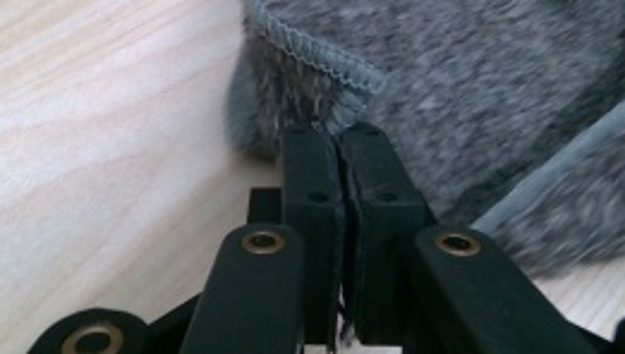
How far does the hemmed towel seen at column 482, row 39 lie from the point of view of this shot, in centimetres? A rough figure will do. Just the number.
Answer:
14
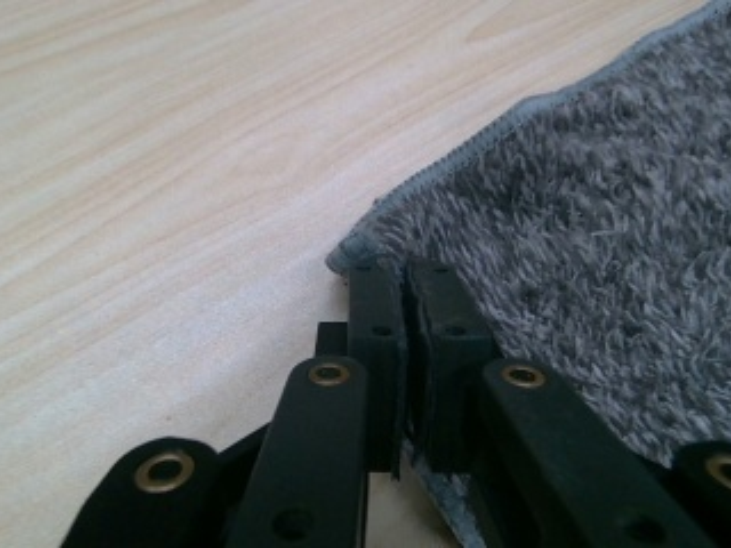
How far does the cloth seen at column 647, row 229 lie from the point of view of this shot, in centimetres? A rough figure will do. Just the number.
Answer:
11
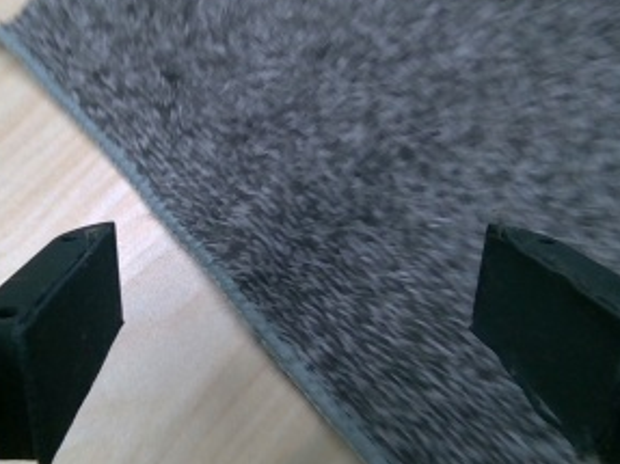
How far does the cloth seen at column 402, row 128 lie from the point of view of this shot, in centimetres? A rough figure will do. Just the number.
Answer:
17
